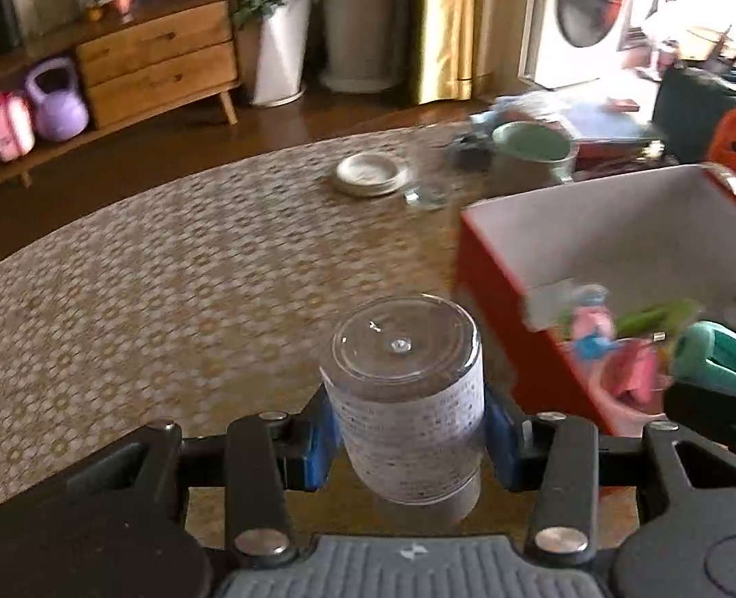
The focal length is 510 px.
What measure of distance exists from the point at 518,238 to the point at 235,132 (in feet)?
4.874

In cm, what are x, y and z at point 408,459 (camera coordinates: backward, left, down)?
(-11.7, -0.9, 3.8)

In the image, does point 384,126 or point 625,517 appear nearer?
point 625,517

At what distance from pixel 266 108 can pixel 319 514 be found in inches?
67.29

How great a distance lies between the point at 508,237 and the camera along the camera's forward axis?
1.308 feet

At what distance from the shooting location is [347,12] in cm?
162.3

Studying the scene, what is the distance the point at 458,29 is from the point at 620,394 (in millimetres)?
1588

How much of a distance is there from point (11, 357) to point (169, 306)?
7.09 inches

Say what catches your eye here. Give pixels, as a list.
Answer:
- clear plastic cup (407,402)

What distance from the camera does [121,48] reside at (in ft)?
4.230

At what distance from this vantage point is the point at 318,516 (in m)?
0.322

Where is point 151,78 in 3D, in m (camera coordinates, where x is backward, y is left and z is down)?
(-1.410, 0.701, -0.680)

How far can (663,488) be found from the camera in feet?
0.218

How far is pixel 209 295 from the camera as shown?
466mm

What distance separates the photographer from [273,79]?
1698 millimetres

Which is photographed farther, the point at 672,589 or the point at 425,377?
the point at 425,377

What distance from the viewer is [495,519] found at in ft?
1.027

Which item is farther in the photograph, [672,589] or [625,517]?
[625,517]
